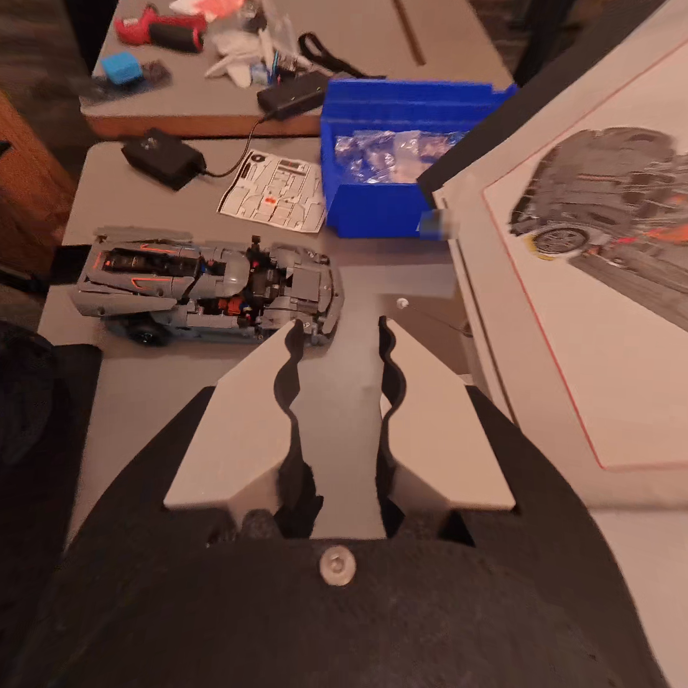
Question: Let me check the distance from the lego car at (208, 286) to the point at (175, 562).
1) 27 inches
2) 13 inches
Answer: 2)

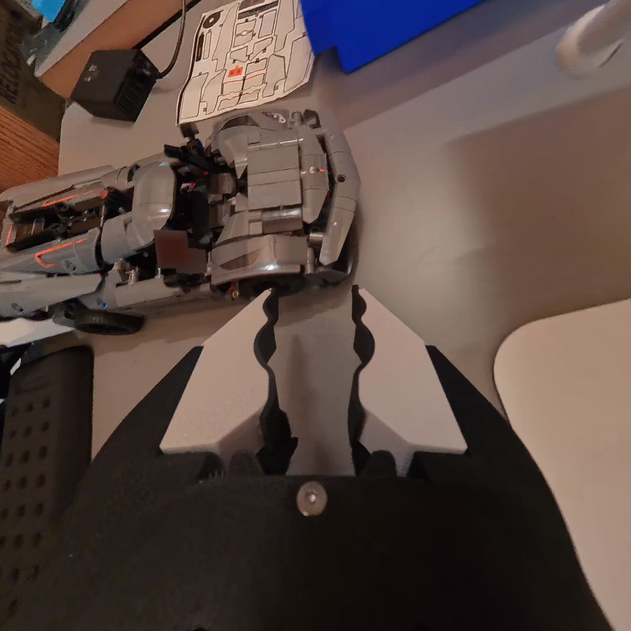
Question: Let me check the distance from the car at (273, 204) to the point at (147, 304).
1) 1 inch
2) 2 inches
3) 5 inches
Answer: 3)

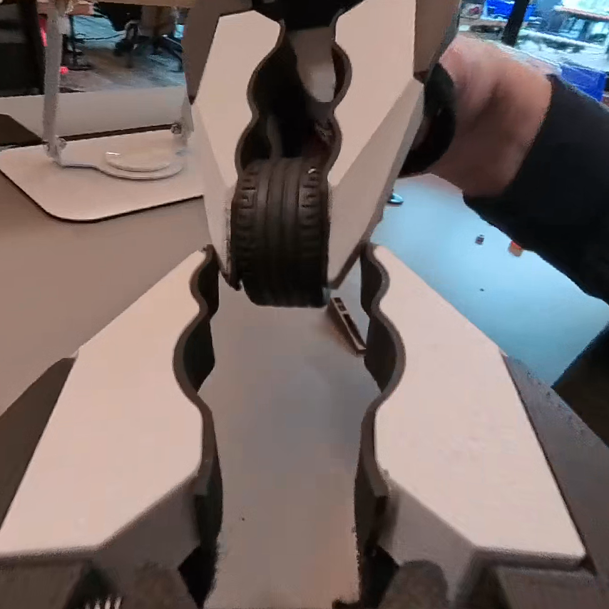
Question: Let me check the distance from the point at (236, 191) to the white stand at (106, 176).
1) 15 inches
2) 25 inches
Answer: 1)

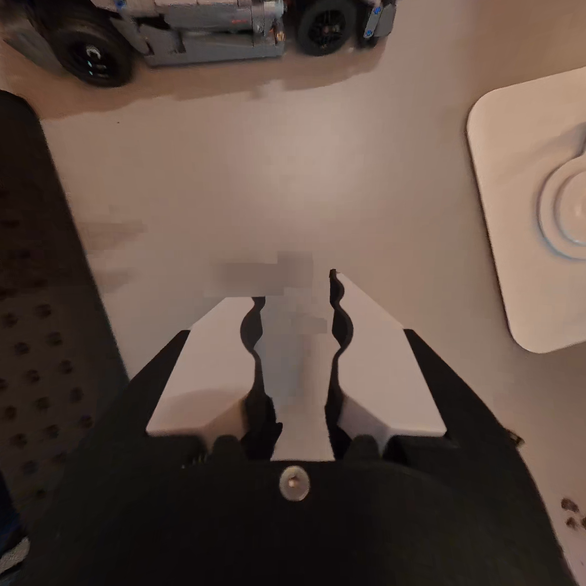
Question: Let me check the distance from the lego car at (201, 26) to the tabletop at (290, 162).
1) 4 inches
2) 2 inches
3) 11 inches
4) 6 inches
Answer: 1)

